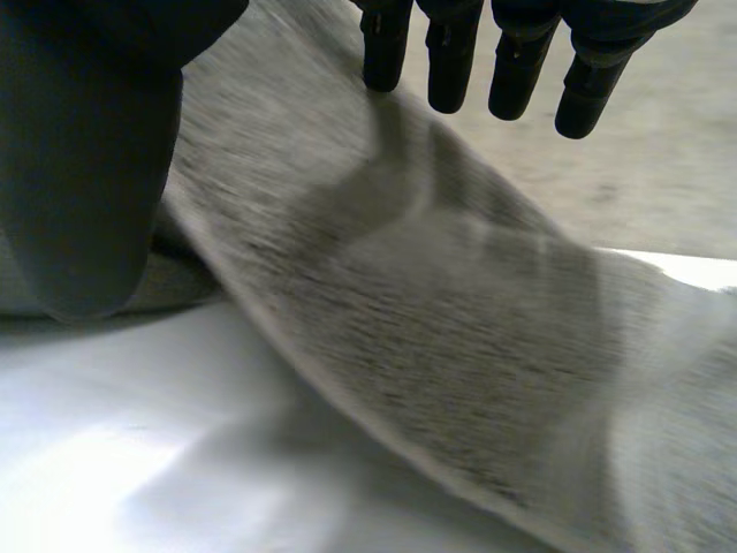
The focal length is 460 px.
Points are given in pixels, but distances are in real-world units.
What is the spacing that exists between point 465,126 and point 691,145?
0.275 meters

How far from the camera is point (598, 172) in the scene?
589mm

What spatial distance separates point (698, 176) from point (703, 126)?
0.060 m

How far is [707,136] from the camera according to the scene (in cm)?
53.8

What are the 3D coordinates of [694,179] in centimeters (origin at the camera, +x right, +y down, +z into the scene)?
(40.8, -11.6, 55.5)

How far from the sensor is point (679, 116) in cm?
54.1

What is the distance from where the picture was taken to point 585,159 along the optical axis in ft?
1.939

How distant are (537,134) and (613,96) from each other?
0.317 feet

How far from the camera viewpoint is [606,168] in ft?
1.920

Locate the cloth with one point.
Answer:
(438, 312)

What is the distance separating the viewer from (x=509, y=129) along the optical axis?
2.013 feet

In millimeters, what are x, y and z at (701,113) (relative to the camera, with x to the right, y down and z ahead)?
(400, -189, 533)

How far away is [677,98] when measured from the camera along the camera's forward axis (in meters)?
0.537

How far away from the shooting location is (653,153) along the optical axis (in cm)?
56.2
